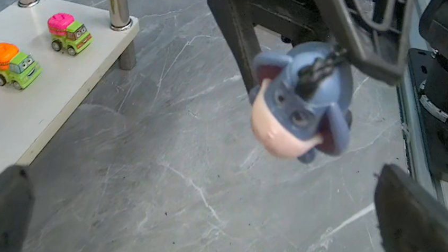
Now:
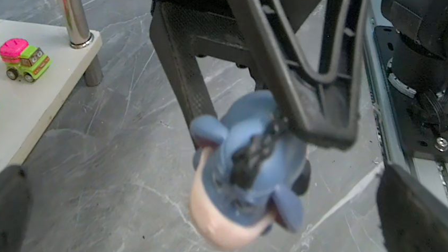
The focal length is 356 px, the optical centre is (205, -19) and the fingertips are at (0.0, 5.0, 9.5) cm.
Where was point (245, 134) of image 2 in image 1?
[308, 58]
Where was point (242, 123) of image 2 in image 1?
[304, 53]
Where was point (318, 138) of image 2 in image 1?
[372, 68]
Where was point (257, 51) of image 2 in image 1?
out of view
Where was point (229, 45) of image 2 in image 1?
[279, 16]
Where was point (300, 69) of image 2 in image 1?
[358, 17]
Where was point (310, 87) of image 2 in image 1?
[365, 32]
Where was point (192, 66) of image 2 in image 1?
[248, 26]
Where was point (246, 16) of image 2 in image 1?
out of view
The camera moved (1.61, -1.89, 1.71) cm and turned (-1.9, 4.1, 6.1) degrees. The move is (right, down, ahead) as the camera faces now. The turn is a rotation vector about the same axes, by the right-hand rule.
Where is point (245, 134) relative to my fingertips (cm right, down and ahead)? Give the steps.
Same point in image 1: (308, 58)
Lens distortion: small
Corrected for the turn = (308, 58) rotated by (1.9, -4.1, -6.1) degrees = (287, 35)
Parallax in y = 35 - 134 = -99 px
Pixels from centre = 35 - (-19) = 54 px
Depth = (focal length * move down - pixels from centre * move ahead) / parallax = (356 * (-1.89) - 54 * 1.71) / (-99) = (-672.84 - 92.34) / (-99) = -765.18 / (-99) = 7.7 cm
Right of the camera ~ 0.9 cm
Down from the camera ~ 3.1 cm
From the fingertips = (right, down, depth) - fingertips = (0.9, 3.1, 7.7) - (0.0, 5.0, 9.5) = (0.9, -1.9, -1.8) cm
Between the fingers? no
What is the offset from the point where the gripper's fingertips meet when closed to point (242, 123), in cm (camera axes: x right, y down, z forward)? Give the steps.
Same point in image 1: (304, 53)
Lens distortion: small
Corrected for the turn = (304, 53) rotated by (1.9, -4.1, -6.1) degrees = (283, 30)
Parallax in y = 30 - 123 = -93 px
Pixels from centre = 30 - (-19) = 49 px
Depth = (focal length * move down - pixels from centre * move ahead) / parallax = (356 * (-1.89) - 49 * 1.71) / (-93) = (-672.84 - 83.79) / (-93) = -756.63 / (-93) = 8.1 cm
Right of the camera ~ 0.8 cm
Down from the camera ~ 3.0 cm
From the fingertips = (right, down, depth) - fingertips = (0.8, 3.0, 8.1) - (0.0, 5.0, 9.5) = (0.8, -2.0, -1.4) cm
Between the fingers? no
